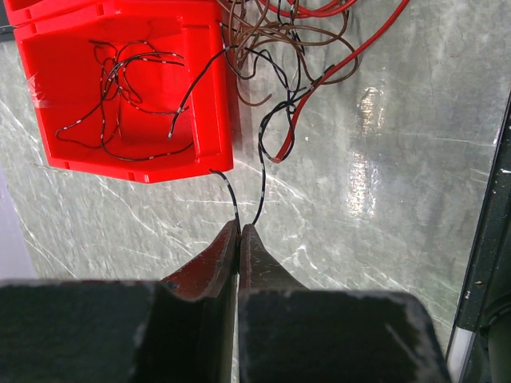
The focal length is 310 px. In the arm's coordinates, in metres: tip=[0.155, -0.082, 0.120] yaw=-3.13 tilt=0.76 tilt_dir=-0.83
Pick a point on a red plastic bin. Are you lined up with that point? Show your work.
Red plastic bin: pixel (62, 71)
Going straight down, the gripper lands at: (326, 175)
Gap right in the picture ≈ -0.238 m
Gap up in the picture ≈ 0.077 m
Picture right, in the arm's axes = (cos(yaw), sin(yaw)) = (cos(-3.13), sin(-3.13)) = (-1.000, -0.012)
Picture up, in the arm's axes = (-sin(yaw), cos(yaw)) = (0.012, -1.000)
Move = gap right × picture right + gap up × picture up = -0.238 × (-1.000, -0.012) + 0.077 × (0.012, -1.000) = (0.239, -0.074) m
New position = tip + move = (0.155, -0.082) + (0.239, -0.074) = (0.394, -0.156) m
Distance to move = √(0.239² + (-0.074)²) = 0.250 m
Lined up (within 0.02 m)? 0.250 ≥ 0.02, so no
